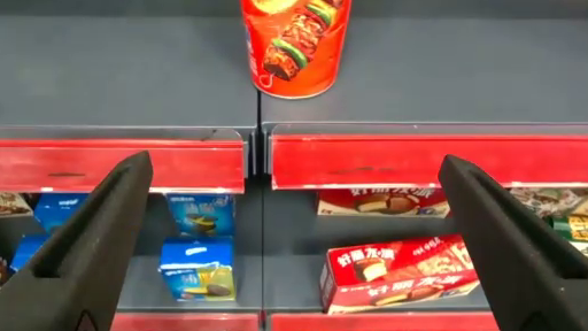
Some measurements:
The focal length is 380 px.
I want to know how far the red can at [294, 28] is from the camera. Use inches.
I'd estimate 9.0 inches.

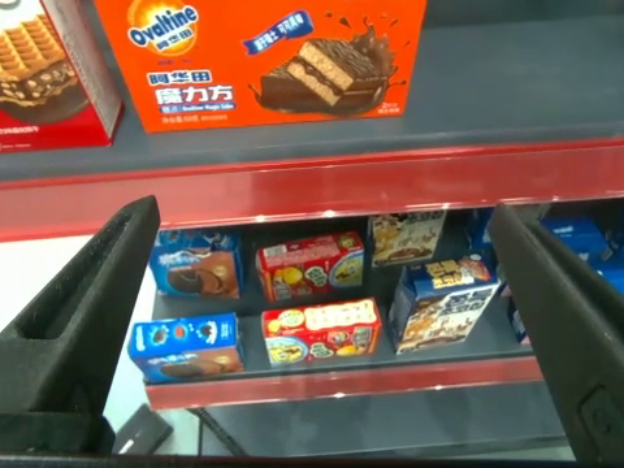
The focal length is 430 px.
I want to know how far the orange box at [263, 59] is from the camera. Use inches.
I'd estimate 10.1 inches.

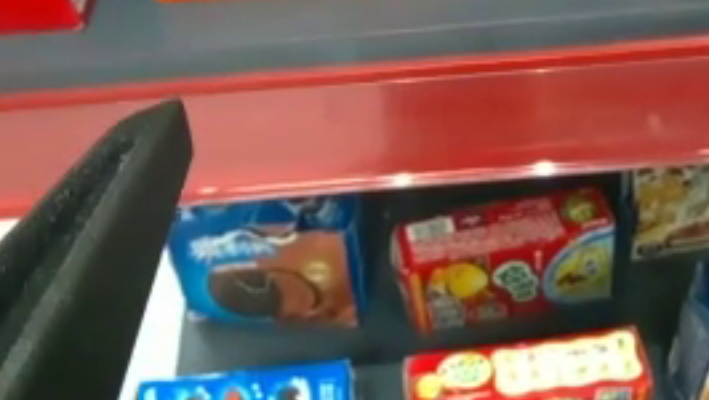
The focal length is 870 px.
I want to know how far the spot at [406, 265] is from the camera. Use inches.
I'd estimate 24.3 inches.

